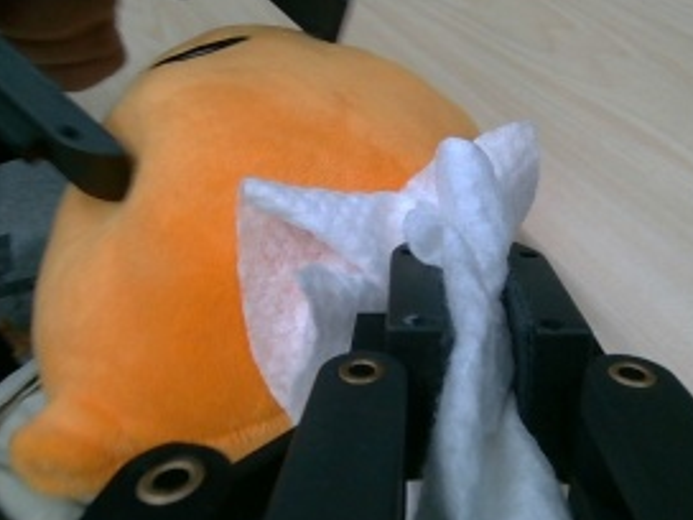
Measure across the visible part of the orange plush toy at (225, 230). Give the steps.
Actual size ≈ 12.8 cm
Edges: (59, 492), (342, 47)
Apparent size = sqrt((342 - 59)^2 + (492 - 47)^2) = 527 px
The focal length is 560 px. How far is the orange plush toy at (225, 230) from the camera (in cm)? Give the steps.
Depth = focal length * actual size / apparent size = 560 * 12.8 / 527 = 13.6 cm
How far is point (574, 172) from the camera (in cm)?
22.6
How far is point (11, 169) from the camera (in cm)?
151.6
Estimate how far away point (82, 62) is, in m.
0.188
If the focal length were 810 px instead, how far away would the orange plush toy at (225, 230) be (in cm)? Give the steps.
Depth = focal length * actual size / apparent size = 810 * 12.8 / 527 = 19.7 cm
